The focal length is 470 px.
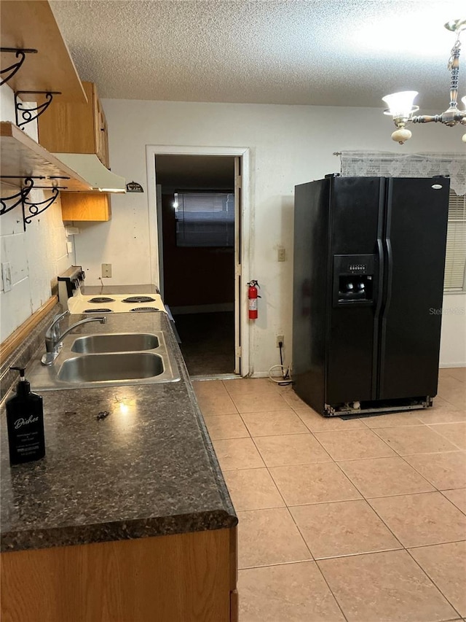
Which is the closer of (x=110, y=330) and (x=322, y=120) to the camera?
(x=110, y=330)

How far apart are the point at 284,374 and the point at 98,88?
9.20 ft

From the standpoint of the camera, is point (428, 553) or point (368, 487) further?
point (368, 487)

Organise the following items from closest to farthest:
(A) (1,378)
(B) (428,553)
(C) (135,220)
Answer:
(A) (1,378) < (B) (428,553) < (C) (135,220)

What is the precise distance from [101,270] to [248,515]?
7.99 ft

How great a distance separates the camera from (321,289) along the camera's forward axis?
3.43 m

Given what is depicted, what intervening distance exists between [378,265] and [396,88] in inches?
53.2

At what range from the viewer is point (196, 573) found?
0.92m

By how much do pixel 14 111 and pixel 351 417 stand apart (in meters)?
2.88

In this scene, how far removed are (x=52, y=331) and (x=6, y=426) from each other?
643 mm

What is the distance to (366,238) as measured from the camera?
3332mm

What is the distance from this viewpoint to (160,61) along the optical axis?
2.88 metres

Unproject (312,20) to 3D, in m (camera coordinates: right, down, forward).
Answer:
(0.39, -1.40, 2.27)

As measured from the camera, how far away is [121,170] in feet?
12.6

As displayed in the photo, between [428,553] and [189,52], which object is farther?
[189,52]

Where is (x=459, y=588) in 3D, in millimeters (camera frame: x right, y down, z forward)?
(880, 1079, 1823)

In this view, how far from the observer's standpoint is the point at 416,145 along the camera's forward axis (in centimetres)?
422

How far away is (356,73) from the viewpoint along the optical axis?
311 cm

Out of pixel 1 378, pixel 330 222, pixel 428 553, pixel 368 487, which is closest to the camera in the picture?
pixel 1 378

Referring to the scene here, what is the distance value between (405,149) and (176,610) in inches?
165

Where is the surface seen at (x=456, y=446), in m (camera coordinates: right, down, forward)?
(1.43, 0.87, 3.01)

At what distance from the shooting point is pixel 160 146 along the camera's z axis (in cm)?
385

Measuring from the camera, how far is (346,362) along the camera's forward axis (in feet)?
11.3
